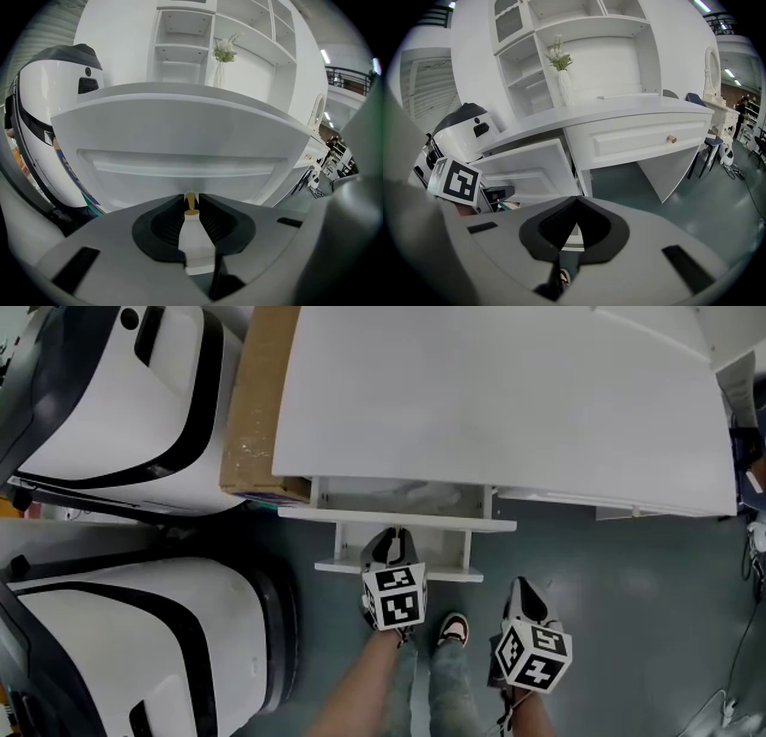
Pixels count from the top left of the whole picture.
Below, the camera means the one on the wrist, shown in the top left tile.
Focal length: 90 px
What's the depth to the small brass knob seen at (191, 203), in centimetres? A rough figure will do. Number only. 10
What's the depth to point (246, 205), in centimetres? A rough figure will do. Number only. 6
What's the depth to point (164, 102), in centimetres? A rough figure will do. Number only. 10
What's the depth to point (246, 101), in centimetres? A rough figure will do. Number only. 11
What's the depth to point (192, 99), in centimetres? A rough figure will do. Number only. 11
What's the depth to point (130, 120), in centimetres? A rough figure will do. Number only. 11
